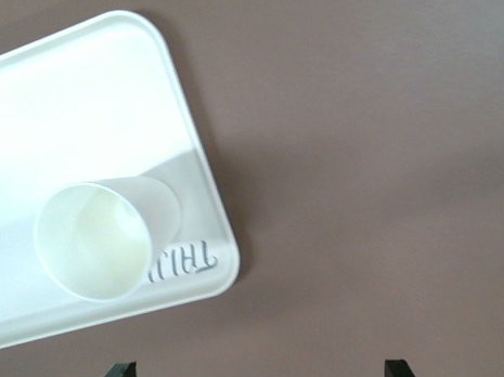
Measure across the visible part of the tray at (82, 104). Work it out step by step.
Real span ≈ 22.8 cm
Edge pixels: (26, 45), (94, 324)
Span in pixels = √((94 - 26)² + (324 - 45)²) = 287 px
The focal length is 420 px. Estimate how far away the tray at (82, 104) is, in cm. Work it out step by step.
Depth = focal length × real span / span in pixels = 420 × 22.8 / 287 = 33.4 cm
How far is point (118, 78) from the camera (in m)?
0.31
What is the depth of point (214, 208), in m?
0.33
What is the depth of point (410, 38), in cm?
28.4
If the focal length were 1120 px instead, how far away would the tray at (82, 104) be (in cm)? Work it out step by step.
Depth = focal length × real span / span in pixels = 1120 × 22.8 / 287 = 89.0 cm
